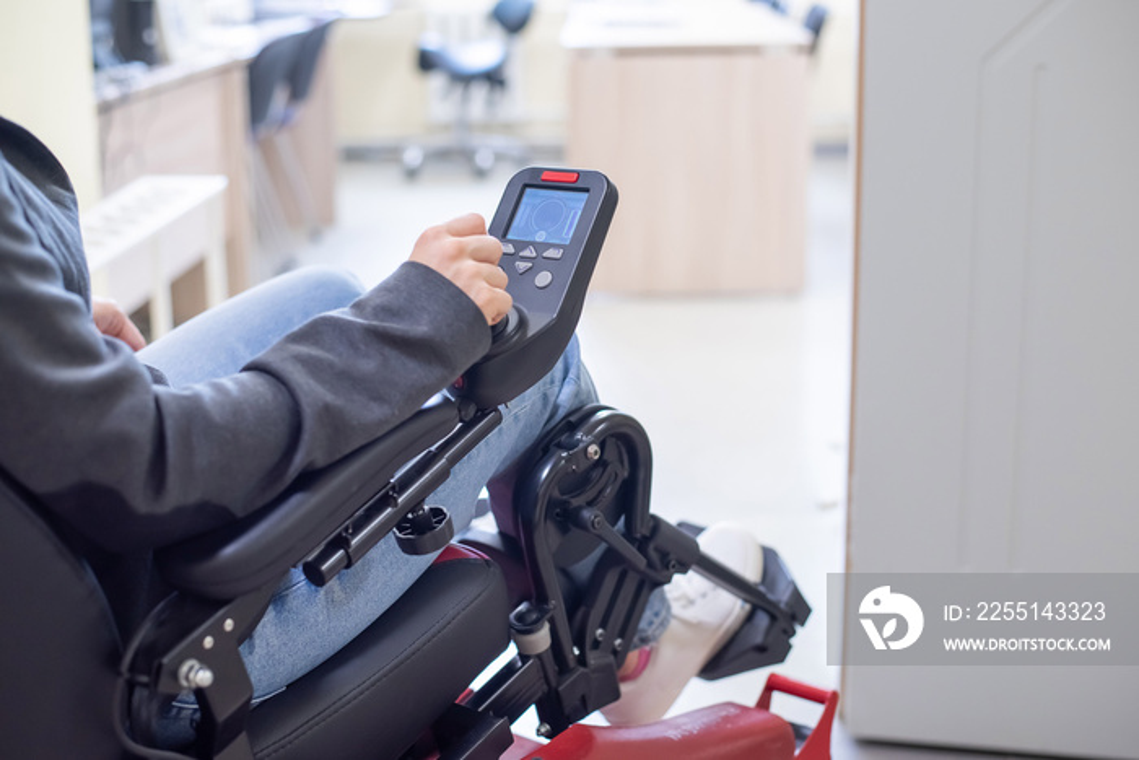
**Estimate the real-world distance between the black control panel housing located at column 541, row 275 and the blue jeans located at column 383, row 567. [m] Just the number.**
0.265

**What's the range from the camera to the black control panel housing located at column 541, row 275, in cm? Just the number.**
148.8

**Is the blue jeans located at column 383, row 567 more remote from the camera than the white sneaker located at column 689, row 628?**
No

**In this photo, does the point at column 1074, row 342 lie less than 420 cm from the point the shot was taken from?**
Yes

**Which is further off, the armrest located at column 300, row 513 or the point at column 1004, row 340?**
point at column 1004, row 340

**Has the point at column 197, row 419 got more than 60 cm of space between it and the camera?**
Yes

